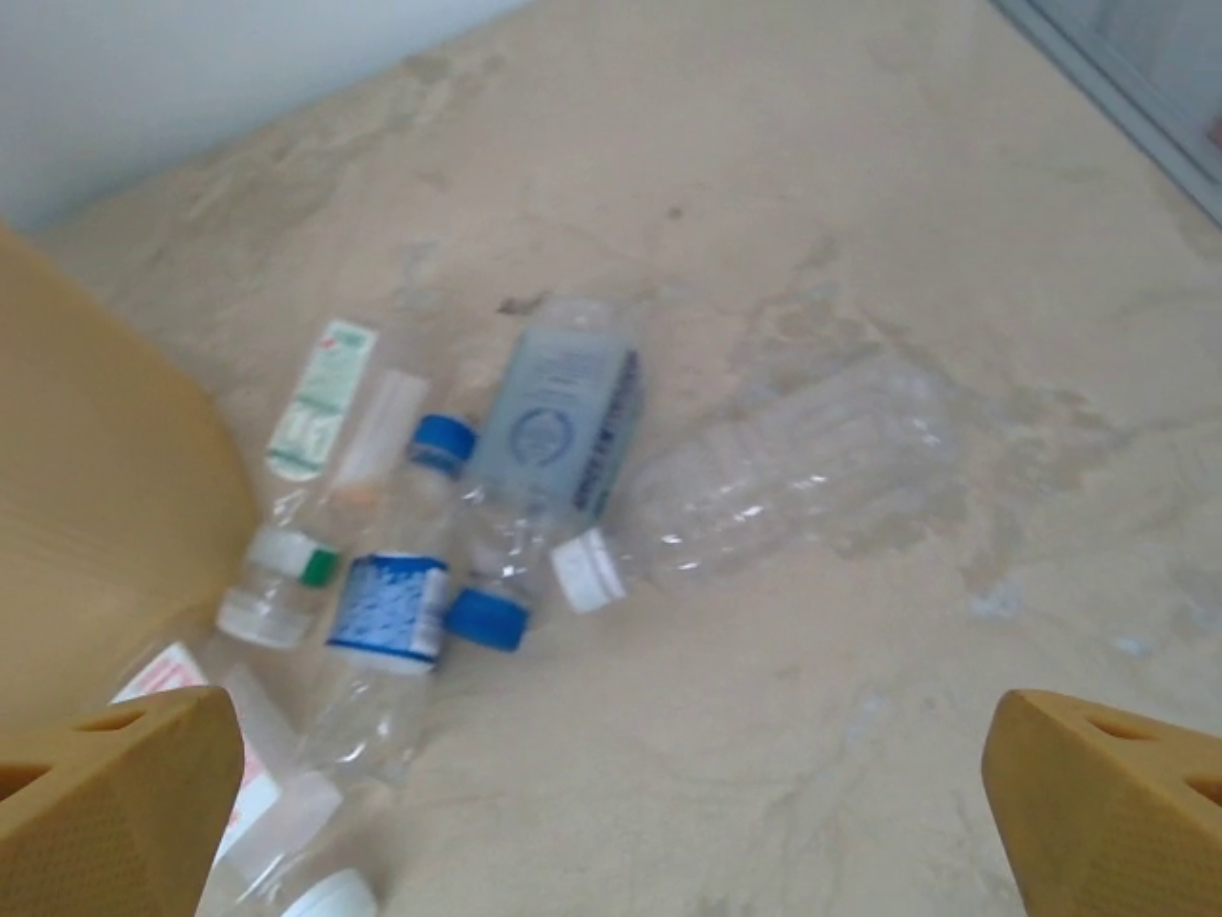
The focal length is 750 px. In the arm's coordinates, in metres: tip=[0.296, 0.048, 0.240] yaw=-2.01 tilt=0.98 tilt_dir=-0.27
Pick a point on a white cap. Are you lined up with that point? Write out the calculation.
White cap: at (583, 564)
Where the gripper would land, going straight down: (762, 809)
Offset right in the image ≈ -0.058 m
Offset up in the image ≈ 0.086 m
Image right, in the arm's axes = (cos(yaw), sin(yaw)) = (cos(-2.01), sin(-2.01)) = (-0.425, -0.905)
Image up, in the arm's axes = (-sin(yaw), cos(yaw)) = (0.905, -0.425)
Move = offset right × image right + offset up × image up = -0.058 × (-0.425, -0.905) + 0.086 × (0.905, -0.425) = (0.102, 0.016) m
New position = tip + move = (0.296, 0.048) + (0.102, 0.016) = (0.398, 0.064) m
Distance to move = √(0.102² + 0.016²) = 0.103 m
Lined up (within 0.02 m)? 0.103 ≥ 0.02, so no
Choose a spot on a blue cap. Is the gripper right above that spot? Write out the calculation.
Blue cap: at (485, 619)
Where the gripper would land, going straight down: (762, 809)
Offset right in the image ≈ -0.101 m
Offset up in the image ≈ 0.070 m
Image right, in the arm's axes = (cos(yaw), sin(yaw)) = (cos(-2.01), sin(-2.01)) = (-0.425, -0.905)
Image up, in the arm's axes = (-sin(yaw), cos(yaw)) = (0.905, -0.425)
Move = offset right × image right + offset up × image up = -0.101 × (-0.425, -0.905) + 0.070 × (0.905, -0.425) = (0.106, 0.062) m
New position = tip + move = (0.296, 0.048) + (0.106, 0.062) = (0.402, 0.110) m
Distance to move = √(0.106² + 0.062²) = 0.123 m
Lined up (within 0.02 m)? 0.123 ≥ 0.02, so no
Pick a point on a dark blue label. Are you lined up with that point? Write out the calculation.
Dark blue label: at (392, 600)
Where the gripper would land, going straight down: (762, 809)
Offset right in the image ≈ -0.133 m
Offset up in the image ≈ 0.073 m
Image right, in the arm's axes = (cos(yaw), sin(yaw)) = (cos(-2.01), sin(-2.01)) = (-0.425, -0.905)
Image up, in the arm's axes = (-sin(yaw), cos(yaw)) = (0.905, -0.425)
Move = offset right × image right + offset up × image up = -0.133 × (-0.425, -0.905) + 0.073 × (0.905, -0.425) = (0.123, 0.089) m
New position = tip + move = (0.296, 0.048) + (0.123, 0.089) = (0.419, 0.137) m
Distance to move = √(0.123² + 0.089²) = 0.152 m
Lined up (within 0.02 m)? 0.152 ≥ 0.02, so no
